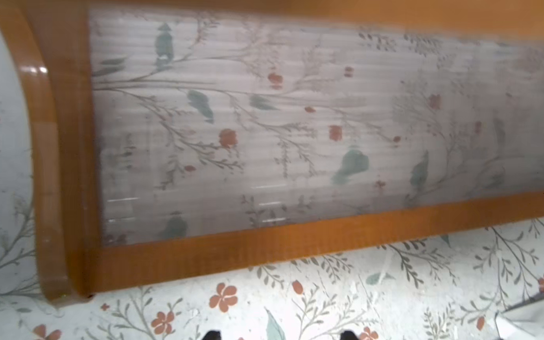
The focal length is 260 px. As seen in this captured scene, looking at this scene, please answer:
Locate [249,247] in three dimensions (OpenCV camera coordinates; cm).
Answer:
(-1.3, 4.1, 14.4)

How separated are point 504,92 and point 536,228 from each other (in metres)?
0.118

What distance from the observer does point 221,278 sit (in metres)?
0.160

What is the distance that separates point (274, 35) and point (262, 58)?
0.019 m

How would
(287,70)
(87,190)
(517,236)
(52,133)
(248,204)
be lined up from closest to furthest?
(52,133) < (87,190) < (248,204) < (287,70) < (517,236)

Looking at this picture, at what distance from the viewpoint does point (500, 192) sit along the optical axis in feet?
0.732

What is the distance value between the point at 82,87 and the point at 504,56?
0.336 meters

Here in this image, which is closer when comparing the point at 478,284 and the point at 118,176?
the point at 118,176

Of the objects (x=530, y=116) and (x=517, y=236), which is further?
(x=530, y=116)

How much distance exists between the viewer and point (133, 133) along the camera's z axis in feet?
0.534

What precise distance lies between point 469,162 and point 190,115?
0.735 feet

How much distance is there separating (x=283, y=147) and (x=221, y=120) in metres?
0.044

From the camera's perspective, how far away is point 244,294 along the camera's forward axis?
0.162m

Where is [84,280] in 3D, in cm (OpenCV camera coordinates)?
(-8.8, 4.9, 12.2)

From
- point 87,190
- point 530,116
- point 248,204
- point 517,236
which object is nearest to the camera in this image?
point 87,190

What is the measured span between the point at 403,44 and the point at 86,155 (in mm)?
237

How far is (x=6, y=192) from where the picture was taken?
0.143m

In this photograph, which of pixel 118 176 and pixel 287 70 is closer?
pixel 118 176

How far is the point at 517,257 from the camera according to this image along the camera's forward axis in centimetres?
21.7

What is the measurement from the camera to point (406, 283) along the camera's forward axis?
7.43 inches

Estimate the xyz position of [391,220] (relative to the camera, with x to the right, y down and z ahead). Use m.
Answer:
(0.079, 0.032, 0.170)

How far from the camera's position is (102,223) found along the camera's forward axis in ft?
0.492

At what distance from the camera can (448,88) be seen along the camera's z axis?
0.743 feet
